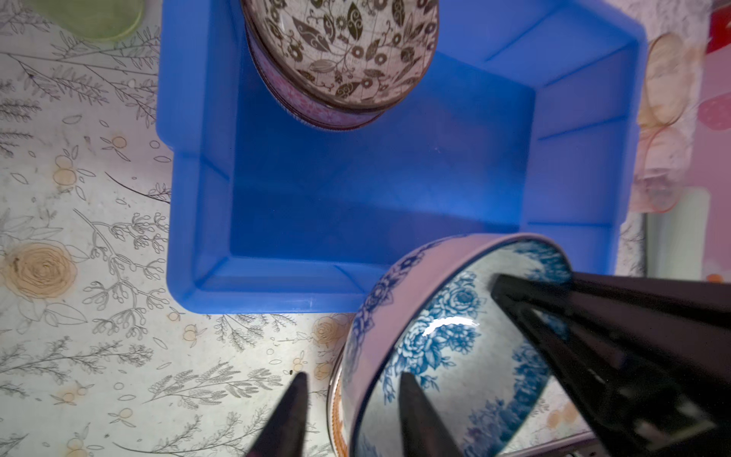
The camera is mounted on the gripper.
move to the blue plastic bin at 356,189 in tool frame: 0.2 inches to the right, then 0.6 inches up, then 7.3 inches forward
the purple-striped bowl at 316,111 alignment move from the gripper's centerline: 0.8 inches to the left, then 3.3 inches up
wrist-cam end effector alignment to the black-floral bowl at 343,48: 0.2 inches to the left, then 4.8 inches up
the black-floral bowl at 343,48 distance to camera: 7.6 inches
